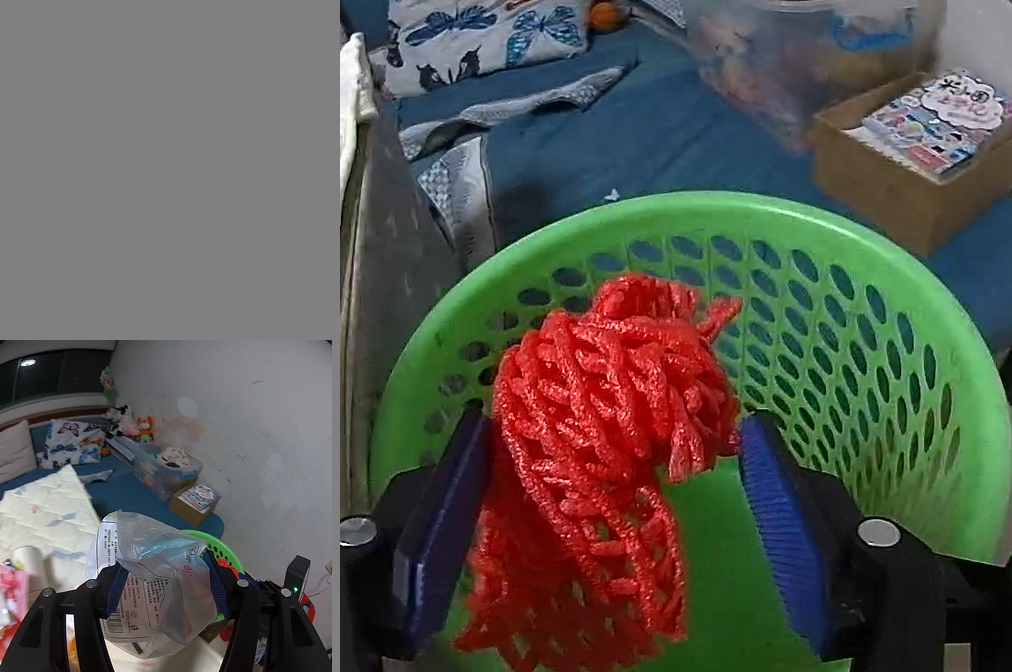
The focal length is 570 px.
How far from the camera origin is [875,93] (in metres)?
0.727

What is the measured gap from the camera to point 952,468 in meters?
0.215

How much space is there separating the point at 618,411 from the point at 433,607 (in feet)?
0.185

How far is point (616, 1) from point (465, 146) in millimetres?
751

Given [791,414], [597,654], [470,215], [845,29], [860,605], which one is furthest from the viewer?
[470,215]

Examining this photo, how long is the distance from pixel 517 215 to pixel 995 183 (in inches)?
26.85

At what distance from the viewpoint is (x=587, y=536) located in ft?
0.360

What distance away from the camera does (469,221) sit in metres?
0.804

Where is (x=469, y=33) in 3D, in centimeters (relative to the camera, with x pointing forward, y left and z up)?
(120.6, 51.0, 75.6)

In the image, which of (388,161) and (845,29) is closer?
(388,161)

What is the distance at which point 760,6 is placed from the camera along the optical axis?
0.646 meters

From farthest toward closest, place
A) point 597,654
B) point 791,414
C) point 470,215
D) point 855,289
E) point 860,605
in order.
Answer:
point 470,215, point 791,414, point 855,289, point 597,654, point 860,605

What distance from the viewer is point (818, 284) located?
30.5cm

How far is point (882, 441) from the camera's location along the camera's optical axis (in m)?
0.303

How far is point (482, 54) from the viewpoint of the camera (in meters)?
1.208

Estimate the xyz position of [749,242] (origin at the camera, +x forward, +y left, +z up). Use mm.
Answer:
(311, -42, 52)

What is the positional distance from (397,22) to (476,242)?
938 millimetres

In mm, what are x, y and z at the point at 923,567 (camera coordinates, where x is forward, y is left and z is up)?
(72, -37, -34)

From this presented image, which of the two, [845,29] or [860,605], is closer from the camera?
[860,605]

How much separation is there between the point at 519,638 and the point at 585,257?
23.0cm

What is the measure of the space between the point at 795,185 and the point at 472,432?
71.8cm

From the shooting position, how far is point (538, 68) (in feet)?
3.940

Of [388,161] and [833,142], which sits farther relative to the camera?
[833,142]
